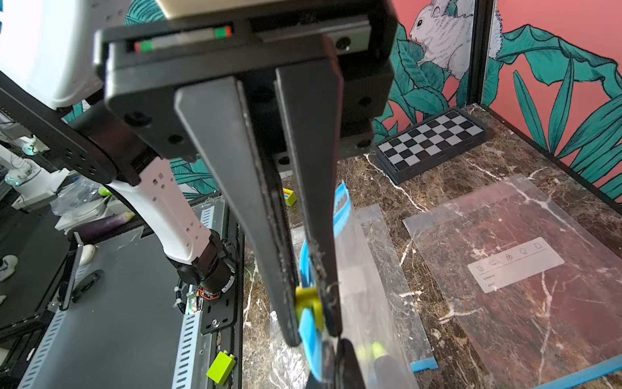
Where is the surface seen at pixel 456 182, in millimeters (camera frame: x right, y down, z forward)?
(327, -25, 579)

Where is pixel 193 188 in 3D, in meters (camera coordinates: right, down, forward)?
(-0.345, -0.016, 0.834)

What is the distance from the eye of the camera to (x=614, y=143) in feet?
1.417

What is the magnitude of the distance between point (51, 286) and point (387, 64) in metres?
1.023

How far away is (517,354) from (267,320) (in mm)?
410

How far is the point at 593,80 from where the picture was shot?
0.437 meters

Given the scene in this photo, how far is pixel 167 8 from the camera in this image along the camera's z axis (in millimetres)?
98

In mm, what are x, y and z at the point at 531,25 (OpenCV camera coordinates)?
(454, -324, 522)

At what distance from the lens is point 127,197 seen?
0.397 meters

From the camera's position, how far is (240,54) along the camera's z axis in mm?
90

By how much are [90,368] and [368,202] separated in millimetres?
662

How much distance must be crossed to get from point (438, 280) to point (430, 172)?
10.14 inches

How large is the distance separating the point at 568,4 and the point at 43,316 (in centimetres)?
127.0

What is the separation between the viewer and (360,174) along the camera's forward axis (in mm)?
696

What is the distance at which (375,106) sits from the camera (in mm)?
117

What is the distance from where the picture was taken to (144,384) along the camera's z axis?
517 millimetres

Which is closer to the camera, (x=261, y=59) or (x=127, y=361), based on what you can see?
(x=261, y=59)

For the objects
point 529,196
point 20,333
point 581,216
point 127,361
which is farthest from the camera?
point 20,333

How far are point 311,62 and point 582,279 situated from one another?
54.2 cm

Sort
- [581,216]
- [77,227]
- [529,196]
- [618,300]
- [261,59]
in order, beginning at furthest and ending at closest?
1. [77,227]
2. [529,196]
3. [581,216]
4. [618,300]
5. [261,59]

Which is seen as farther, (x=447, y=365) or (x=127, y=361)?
(x=127, y=361)

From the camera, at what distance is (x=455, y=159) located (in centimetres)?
62.4

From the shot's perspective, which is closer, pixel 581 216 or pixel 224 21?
pixel 224 21
